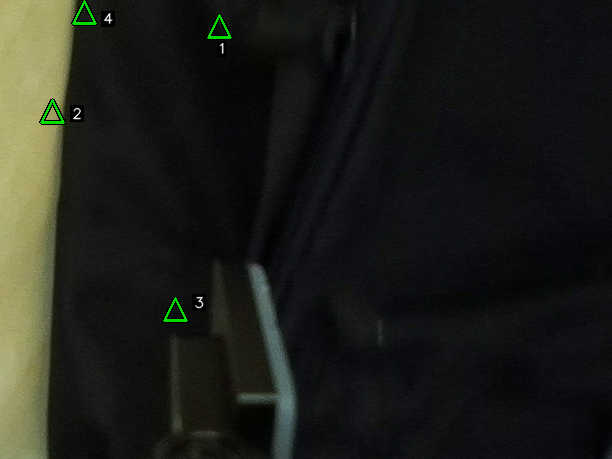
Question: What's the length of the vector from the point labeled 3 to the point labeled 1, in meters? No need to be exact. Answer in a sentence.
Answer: The actual distance between the point labeled 3 and the point labeled 1 is close to 0.10m.

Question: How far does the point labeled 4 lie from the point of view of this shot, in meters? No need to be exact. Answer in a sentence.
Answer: The point labeled 4 has a depth from the camera of 0.31m.

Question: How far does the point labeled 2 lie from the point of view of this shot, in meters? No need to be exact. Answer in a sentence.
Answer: The estimated depth of the point labeled 2 from the camera is 0.32m.

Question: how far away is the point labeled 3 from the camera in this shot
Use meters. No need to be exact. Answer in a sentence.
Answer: From where the picture was taken, the point labeled 3 is about 0.33m away.

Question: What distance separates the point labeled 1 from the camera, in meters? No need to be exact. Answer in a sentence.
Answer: Judging by eye, the point labeled 1 is 0.31m from the camera.

